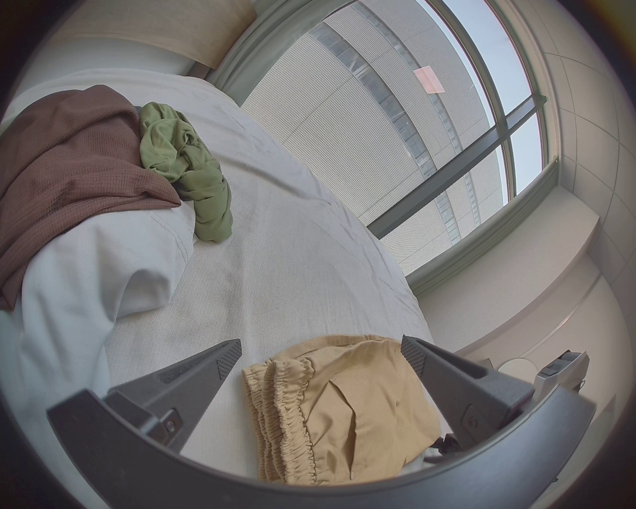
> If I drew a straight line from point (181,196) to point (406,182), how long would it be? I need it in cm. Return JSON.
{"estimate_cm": 149.3}
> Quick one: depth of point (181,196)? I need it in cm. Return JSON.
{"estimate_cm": 15.0}
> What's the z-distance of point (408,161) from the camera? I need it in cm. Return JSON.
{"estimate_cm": 113.2}
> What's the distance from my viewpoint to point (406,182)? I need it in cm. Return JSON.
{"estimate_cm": 124.2}
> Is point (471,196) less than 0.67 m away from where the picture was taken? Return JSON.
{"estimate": false}
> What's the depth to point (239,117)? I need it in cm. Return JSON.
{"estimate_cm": 56.5}
